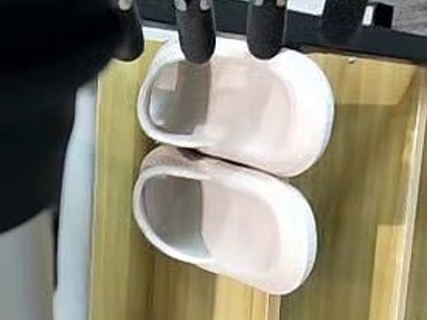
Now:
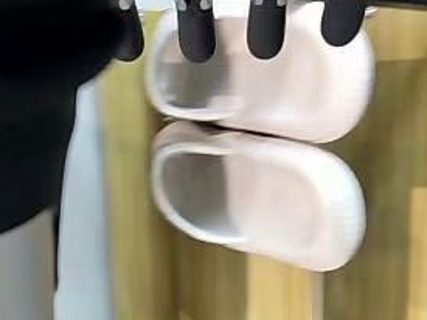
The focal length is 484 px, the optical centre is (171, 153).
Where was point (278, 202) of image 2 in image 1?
[245, 229]
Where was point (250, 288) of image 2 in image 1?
[217, 308]
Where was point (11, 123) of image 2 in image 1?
on the gripper
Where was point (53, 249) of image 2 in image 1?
on the gripper
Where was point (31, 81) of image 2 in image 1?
on the gripper
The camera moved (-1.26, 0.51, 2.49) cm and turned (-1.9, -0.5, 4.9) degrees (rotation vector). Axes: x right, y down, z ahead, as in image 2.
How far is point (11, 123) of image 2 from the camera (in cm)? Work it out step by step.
Match in image 1: it moves with the camera, so can't triangulate
Depth by eye ≈ 5.5 cm
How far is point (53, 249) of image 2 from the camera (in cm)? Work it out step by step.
Match in image 1: it moves with the camera, so can't triangulate
Depth by eye ≈ 6.9 cm
